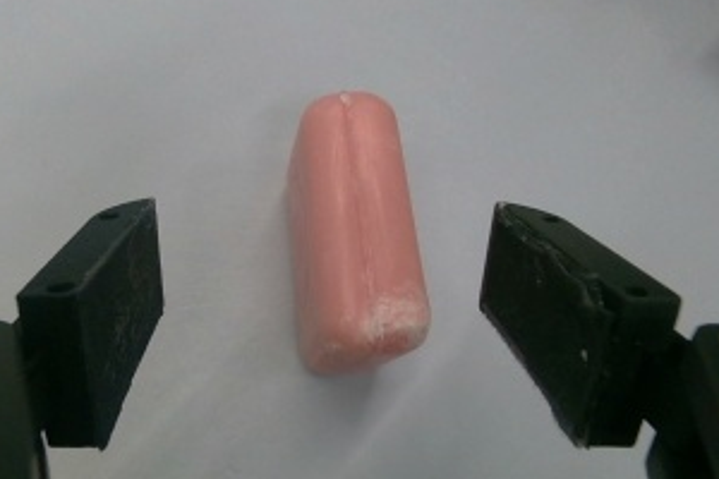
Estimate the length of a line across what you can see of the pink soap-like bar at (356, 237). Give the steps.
True size: about 7.9 cm
Endpoints: (346, 91), (366, 366)
Size in pixels = sqrt((366 - 346)^2 + (366 - 91)^2) = 276 px
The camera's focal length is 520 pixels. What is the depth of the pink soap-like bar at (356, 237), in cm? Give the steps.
Distance from the camera = focal length * true size / size in pixels = 520 * 7.9 / 276 = 14.9 cm
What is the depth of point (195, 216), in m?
0.192
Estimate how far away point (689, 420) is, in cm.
6.7
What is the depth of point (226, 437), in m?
0.166
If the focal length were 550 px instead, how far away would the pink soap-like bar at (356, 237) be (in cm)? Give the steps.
Distance from the camera = focal length * true size / size in pixels = 550 * 7.9 / 276 = 15.7 cm
